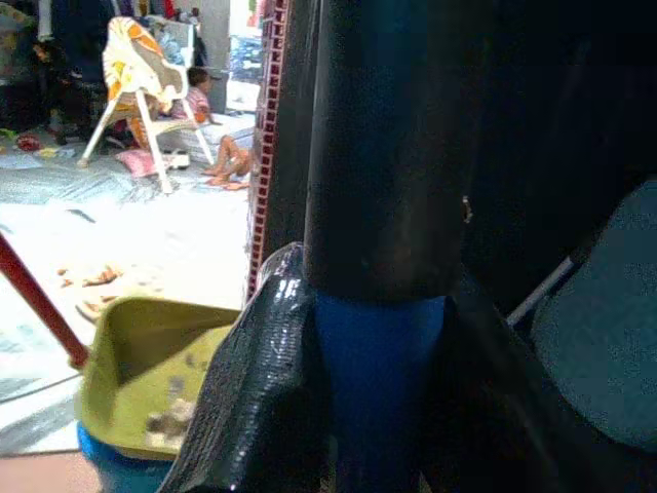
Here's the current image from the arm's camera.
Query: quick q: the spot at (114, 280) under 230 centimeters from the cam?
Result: Yes
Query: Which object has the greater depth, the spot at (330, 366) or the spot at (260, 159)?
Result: That's the spot at (260, 159).
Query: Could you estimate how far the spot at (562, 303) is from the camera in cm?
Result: 74.4 centimeters from the camera.
